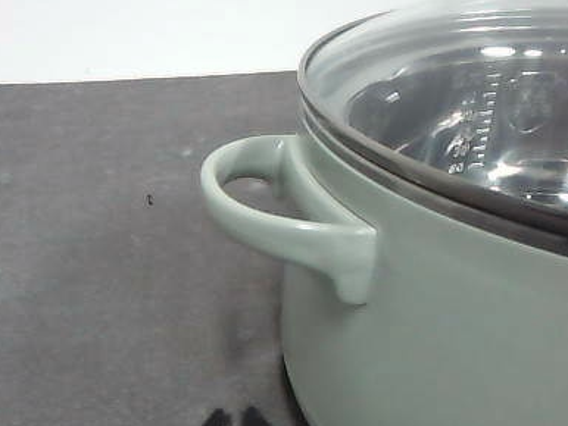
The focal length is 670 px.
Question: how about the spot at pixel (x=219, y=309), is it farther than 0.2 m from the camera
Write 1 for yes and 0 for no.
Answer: 1

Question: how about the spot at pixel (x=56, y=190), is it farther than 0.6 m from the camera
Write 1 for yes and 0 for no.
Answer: 0

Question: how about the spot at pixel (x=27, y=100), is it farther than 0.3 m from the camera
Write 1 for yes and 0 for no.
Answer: 1

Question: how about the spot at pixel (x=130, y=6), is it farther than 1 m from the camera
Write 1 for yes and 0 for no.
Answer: 0

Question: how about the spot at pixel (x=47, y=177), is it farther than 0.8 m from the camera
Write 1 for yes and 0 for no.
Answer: 0

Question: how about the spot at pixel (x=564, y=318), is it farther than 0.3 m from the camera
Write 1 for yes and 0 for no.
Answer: 0

